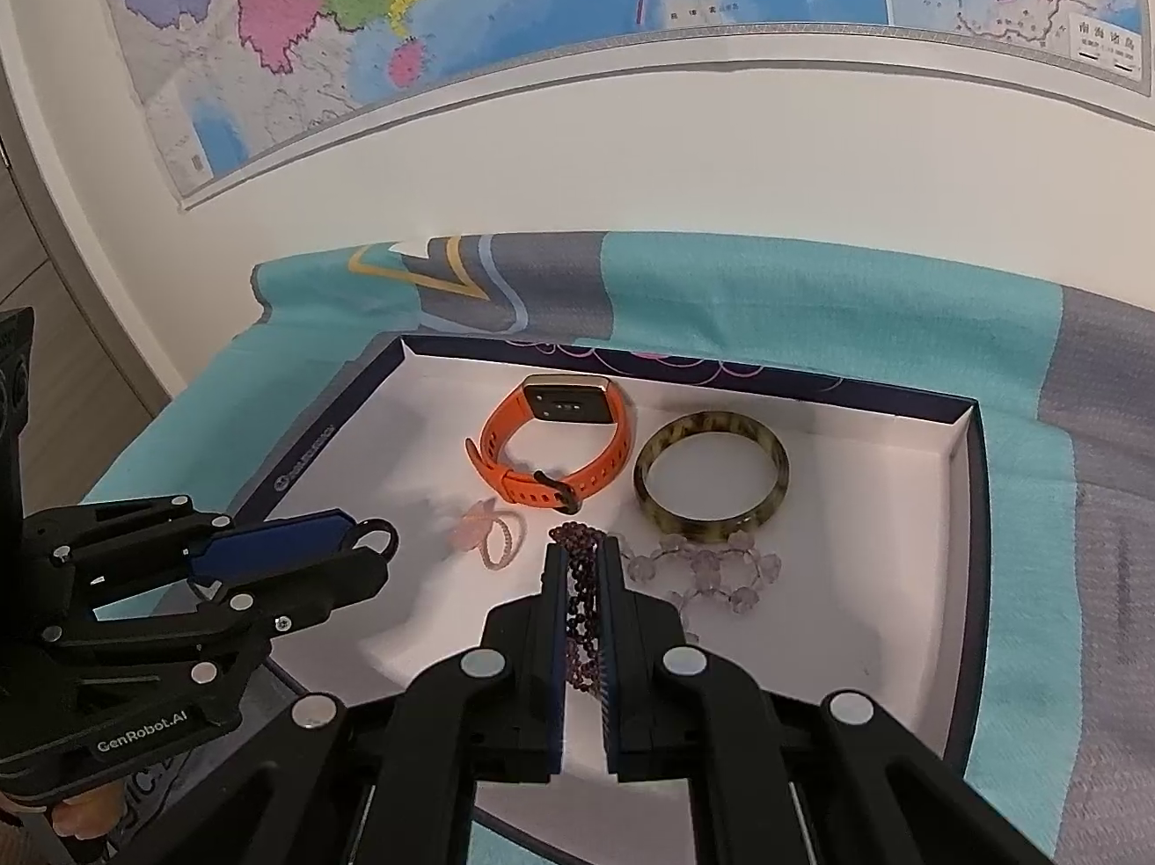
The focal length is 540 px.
- How broad is the orange watch? Reply in plain English.
- Around 6.9 centimetres, I'd say.
- So how far away from us is the orange watch in this picture? Reply in plain English.
- About 24.0 centimetres from the camera.
